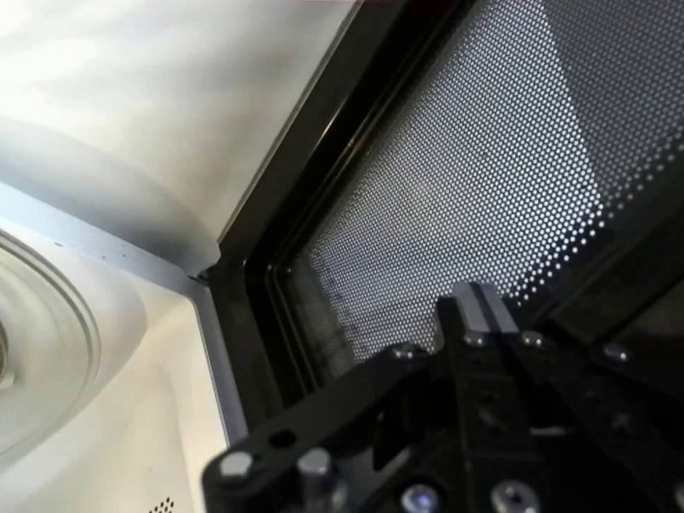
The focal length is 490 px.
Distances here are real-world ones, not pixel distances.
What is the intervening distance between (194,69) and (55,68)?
0.063 metres

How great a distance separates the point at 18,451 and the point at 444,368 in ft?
1.167

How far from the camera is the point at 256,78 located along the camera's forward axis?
0.907 feet

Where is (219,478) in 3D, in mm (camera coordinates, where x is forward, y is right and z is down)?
(85, -21, 38)

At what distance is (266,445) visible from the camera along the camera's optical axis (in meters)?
0.091

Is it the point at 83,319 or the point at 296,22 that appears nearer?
the point at 296,22

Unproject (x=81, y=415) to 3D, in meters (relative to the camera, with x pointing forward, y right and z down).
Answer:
(0.349, -0.177, 0.109)

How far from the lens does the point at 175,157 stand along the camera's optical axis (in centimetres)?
29.3

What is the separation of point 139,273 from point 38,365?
0.275ft

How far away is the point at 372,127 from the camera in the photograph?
252mm

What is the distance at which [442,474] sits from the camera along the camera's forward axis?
0.081 m

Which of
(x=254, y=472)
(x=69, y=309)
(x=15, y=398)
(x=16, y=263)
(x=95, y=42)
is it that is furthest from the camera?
(x=15, y=398)

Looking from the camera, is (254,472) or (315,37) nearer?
(254,472)

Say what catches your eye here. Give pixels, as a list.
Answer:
- door [457, 178]
- glass turntable [7, 341]

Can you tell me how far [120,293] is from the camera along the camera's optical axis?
0.299m

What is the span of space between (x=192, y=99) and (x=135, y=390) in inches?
7.72

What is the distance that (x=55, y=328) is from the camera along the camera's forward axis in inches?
11.62

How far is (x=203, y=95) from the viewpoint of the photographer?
0.897ft
